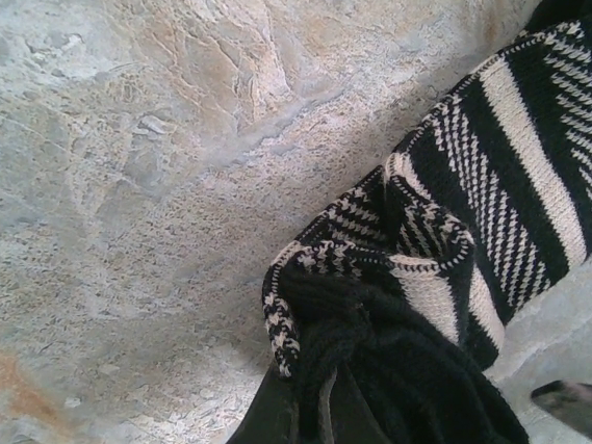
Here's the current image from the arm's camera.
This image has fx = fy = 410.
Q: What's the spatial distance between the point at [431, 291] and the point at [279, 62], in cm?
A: 7 cm
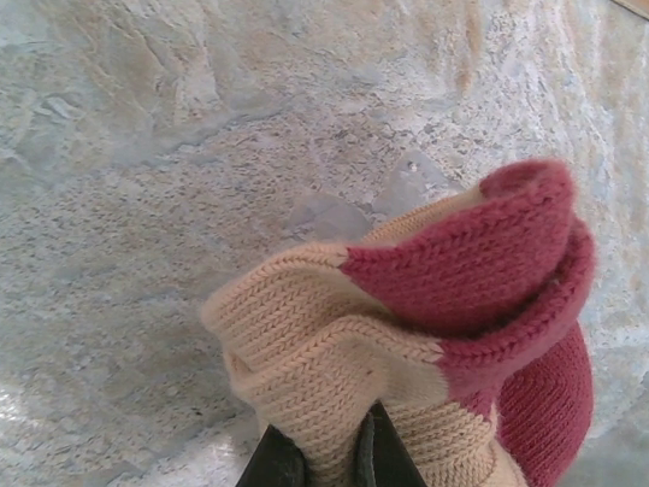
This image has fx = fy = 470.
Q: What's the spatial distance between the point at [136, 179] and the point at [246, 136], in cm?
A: 3 cm
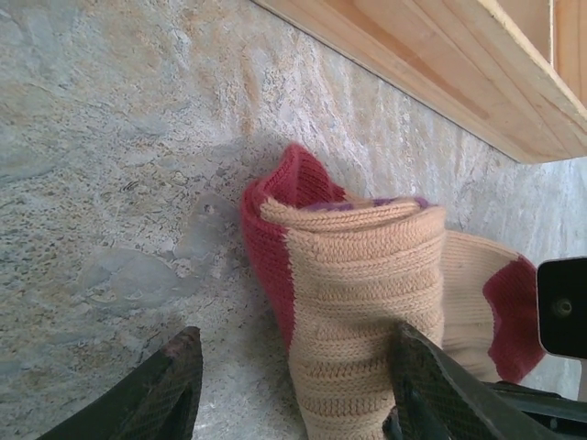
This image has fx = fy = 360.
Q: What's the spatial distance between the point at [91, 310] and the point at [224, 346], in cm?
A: 4 cm
